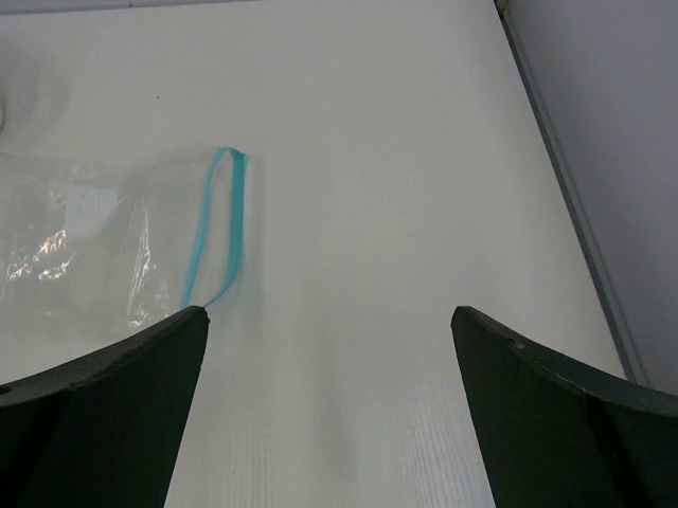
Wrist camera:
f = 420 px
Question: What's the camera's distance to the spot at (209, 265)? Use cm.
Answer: 42.9

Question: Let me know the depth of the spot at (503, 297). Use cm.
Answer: 41.4

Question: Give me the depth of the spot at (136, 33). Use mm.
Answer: 572

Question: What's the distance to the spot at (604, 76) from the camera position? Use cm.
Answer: 44.3

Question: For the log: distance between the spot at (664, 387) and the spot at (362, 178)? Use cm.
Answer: 35.9

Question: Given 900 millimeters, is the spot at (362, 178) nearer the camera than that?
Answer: Yes

